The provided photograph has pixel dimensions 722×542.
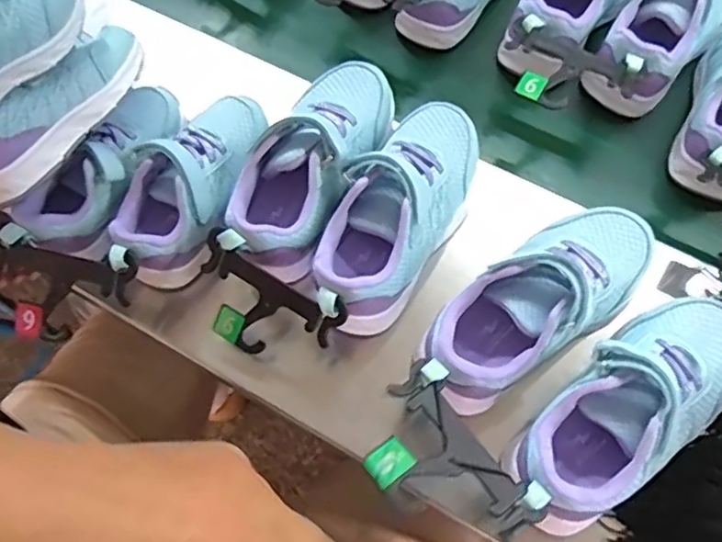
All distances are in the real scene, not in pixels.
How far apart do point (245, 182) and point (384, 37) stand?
0.236m

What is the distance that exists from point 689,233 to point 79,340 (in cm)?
56.6

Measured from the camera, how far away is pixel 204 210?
0.428 meters

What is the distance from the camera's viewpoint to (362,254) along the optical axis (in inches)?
17.17

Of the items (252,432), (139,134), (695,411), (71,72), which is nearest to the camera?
(695,411)

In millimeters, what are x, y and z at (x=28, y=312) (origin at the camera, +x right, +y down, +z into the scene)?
(-224, 28, 417)

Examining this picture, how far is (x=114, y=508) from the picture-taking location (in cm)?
17.9

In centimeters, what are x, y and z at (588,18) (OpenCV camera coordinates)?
(17.9, -19.9, 48.5)

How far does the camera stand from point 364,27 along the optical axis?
568mm

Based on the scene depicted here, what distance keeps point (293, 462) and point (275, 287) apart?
766 mm

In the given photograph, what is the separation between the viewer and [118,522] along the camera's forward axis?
0.176 meters

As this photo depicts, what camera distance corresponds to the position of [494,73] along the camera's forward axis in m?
0.541

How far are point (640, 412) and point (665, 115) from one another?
0.287m

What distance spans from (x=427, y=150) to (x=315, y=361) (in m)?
0.191

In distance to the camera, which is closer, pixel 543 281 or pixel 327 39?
pixel 543 281

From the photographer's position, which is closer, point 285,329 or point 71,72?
point 71,72

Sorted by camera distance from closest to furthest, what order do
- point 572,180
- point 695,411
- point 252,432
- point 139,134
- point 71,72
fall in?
point 695,411, point 71,72, point 139,134, point 572,180, point 252,432

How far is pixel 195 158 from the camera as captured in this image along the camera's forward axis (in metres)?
0.423

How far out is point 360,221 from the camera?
412mm

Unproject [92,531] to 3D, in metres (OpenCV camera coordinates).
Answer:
(-0.076, 0.074, 0.175)

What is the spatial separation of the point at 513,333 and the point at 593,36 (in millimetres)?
288

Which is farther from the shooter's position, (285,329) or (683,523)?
(285,329)

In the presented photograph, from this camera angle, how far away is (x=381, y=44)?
1.876 ft
